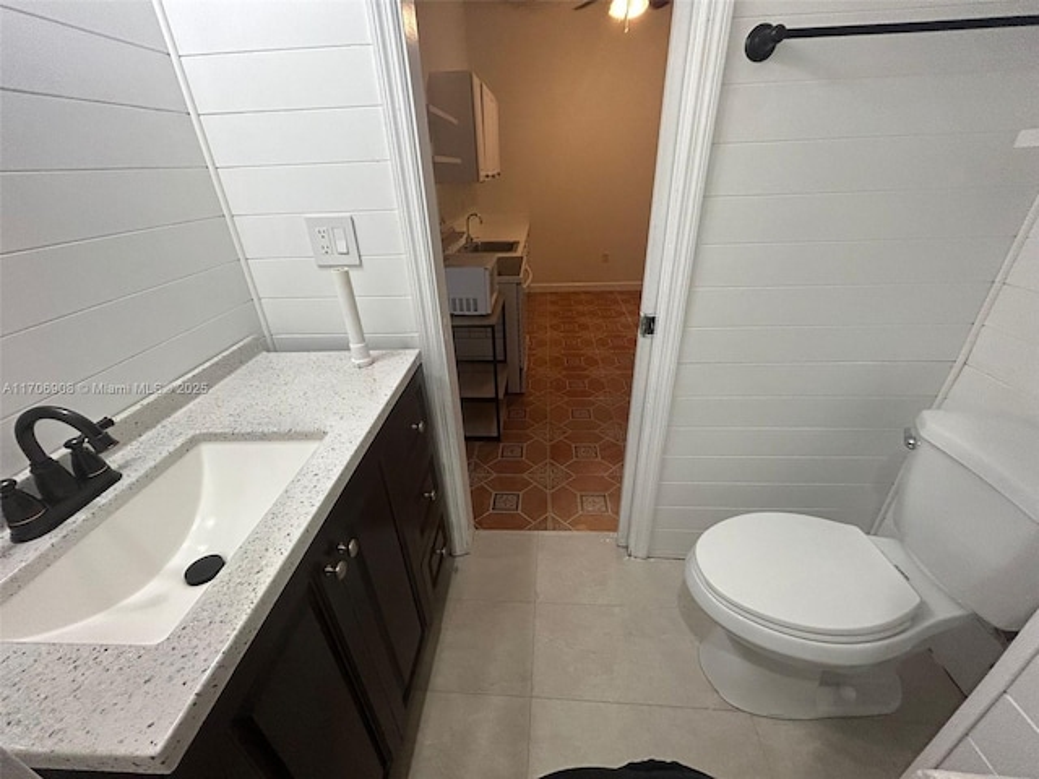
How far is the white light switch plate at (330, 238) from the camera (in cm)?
115.0
